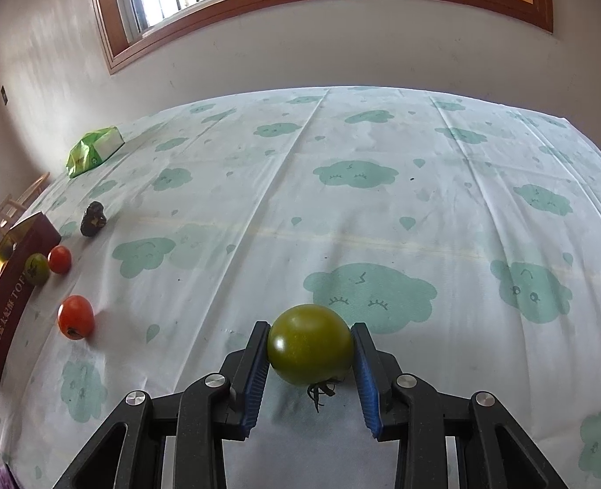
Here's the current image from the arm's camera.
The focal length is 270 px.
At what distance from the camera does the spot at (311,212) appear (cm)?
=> around 19.8 cm
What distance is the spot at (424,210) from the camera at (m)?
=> around 0.182 m
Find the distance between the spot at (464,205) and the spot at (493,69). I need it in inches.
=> around 25.3 in
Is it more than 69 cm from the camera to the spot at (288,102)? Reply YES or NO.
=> NO
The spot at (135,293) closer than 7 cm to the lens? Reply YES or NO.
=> NO
